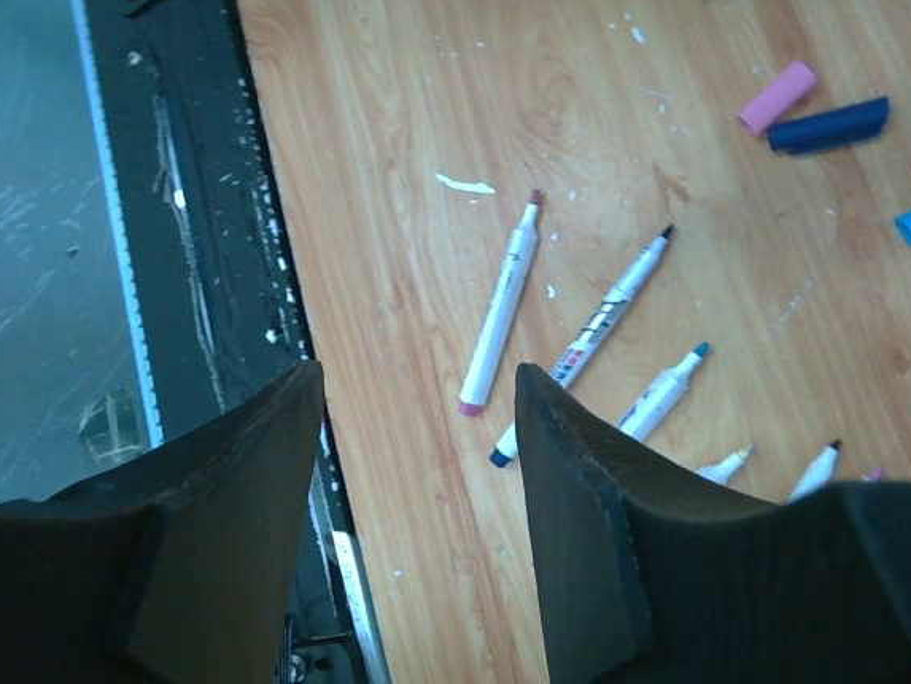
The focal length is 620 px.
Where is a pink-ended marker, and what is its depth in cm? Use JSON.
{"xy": [523, 239], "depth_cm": 29.3}
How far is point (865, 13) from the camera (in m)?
0.25
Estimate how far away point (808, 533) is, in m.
0.04
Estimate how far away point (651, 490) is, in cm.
7.5
